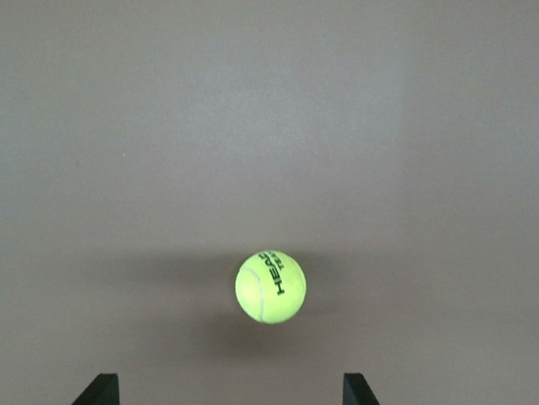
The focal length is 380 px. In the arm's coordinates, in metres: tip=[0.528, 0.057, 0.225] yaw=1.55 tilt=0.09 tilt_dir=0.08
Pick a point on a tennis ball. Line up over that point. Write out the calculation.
Tennis ball: at (269, 279)
Spot straight below the gripper: (243, 271)
Error right in the picture ~ 0.023 m
Error up in the picture ~ -0.004 m
Picture right, in the arm's axes = (cos(yaw), sin(yaw)) = (cos(1.55), sin(1.55)) = (0.021, 1.000)
Picture up, in the arm's axes = (-sin(yaw), cos(yaw)) = (-1.000, 0.021)
Move = error right * picture right + error up * picture up = 0.023 * (0.021, 1.000) + (-0.004) * (-1.000, 0.021) = (0.004, 0.023) m
Goal = tip + move = (0.528, 0.057) + (0.004, 0.023) = (0.532, 0.080) m
Length of the move = sqrt(0.004**2 + 0.023**2) = 0.023 m
Lined up before the move (within 0.02 m)? 0.023 >= 0.02, so no
